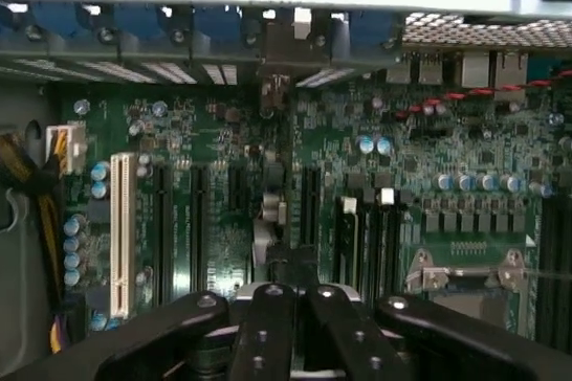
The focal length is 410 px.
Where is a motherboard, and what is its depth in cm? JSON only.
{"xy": [416, 198], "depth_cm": 23.7}
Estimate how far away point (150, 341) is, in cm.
8.5
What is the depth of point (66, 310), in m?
0.212
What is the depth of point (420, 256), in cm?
23.7
